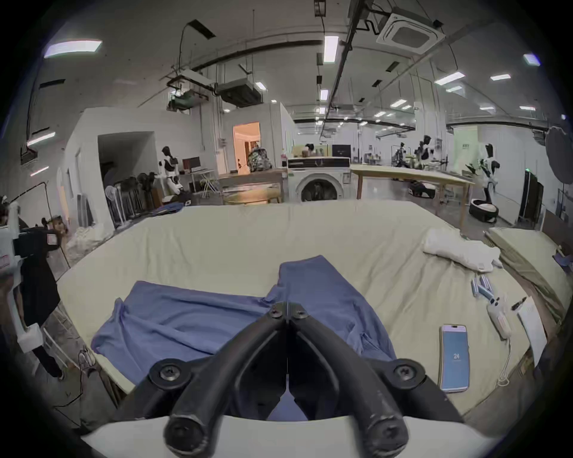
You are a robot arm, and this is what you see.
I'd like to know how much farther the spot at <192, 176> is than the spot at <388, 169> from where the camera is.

3.48 m

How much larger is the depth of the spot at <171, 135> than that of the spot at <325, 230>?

3.53 m

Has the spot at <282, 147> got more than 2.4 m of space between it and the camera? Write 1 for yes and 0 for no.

1

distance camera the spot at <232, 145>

6.08 m

